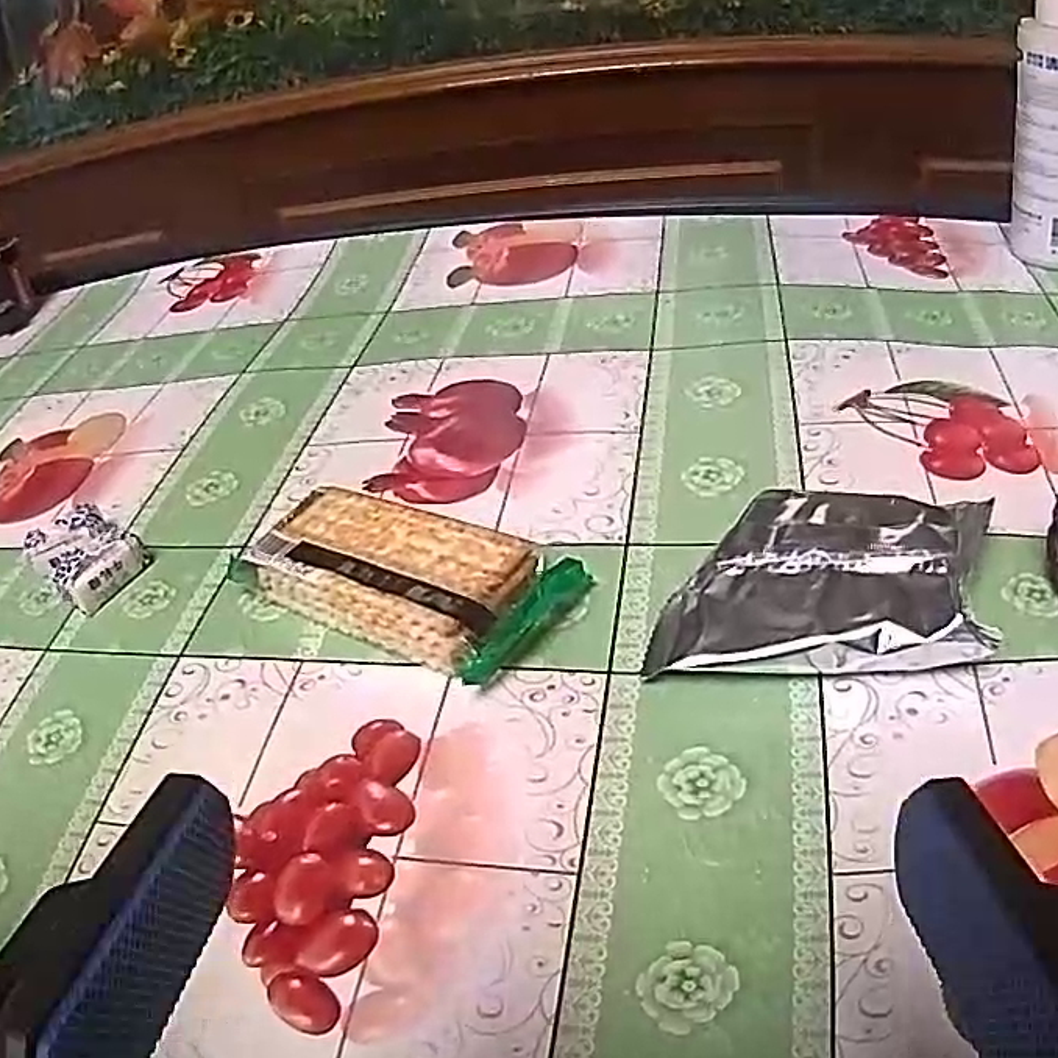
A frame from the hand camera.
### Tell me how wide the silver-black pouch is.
3.2 inches.

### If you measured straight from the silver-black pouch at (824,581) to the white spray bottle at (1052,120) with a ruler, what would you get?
12.5 inches.

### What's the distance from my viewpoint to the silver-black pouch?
10.2 inches.

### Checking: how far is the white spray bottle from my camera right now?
16.1 inches.

